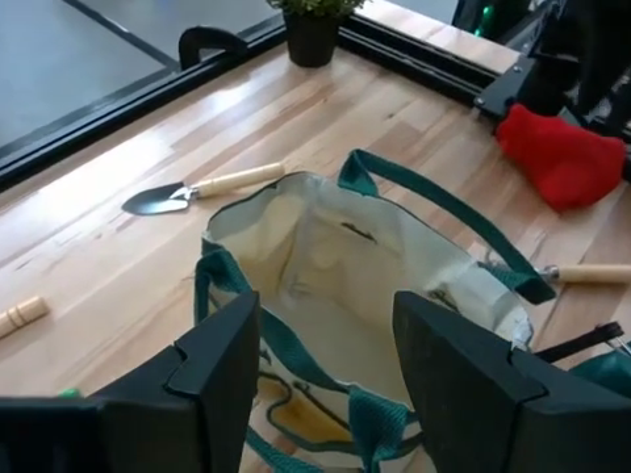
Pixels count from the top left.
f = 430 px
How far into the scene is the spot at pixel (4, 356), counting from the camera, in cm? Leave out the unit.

34

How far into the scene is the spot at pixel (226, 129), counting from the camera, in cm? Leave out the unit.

54

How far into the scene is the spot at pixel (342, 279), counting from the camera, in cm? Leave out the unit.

35

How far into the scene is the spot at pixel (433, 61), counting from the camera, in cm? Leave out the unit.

64

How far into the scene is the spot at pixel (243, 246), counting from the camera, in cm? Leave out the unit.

29

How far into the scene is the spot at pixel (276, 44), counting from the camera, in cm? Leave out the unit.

67

